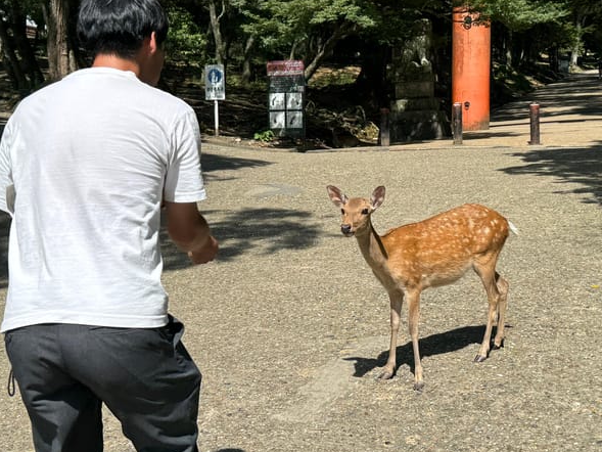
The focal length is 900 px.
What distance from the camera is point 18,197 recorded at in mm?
2526

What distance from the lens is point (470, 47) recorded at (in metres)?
24.6

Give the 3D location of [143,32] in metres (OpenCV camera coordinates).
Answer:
(-0.45, -0.55, 2.57)

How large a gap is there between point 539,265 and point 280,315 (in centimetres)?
260

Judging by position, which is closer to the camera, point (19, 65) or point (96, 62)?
point (96, 62)

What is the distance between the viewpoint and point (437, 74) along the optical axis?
33182 mm

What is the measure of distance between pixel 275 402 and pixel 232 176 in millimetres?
10523

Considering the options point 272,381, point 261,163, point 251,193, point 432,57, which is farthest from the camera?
point 432,57

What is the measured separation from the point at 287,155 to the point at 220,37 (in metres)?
11.4

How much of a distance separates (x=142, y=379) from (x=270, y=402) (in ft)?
8.74

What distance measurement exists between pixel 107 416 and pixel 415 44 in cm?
2114

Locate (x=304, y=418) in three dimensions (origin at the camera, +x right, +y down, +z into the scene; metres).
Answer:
(0.02, 1.00, 4.75)

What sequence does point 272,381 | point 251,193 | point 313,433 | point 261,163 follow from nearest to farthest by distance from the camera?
point 313,433 → point 272,381 → point 251,193 → point 261,163

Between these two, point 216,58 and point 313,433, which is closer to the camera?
point 313,433

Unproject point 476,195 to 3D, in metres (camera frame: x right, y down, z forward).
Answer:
(2.40, -0.41, 12.25)

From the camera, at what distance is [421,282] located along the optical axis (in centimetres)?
521

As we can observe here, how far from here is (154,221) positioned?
251 centimetres

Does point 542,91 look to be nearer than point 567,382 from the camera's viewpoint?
No

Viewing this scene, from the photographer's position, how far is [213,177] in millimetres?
15138

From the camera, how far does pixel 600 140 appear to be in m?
19.0

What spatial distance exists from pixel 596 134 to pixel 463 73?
5166mm

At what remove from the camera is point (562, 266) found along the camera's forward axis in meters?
7.98

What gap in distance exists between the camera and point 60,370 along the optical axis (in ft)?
8.02
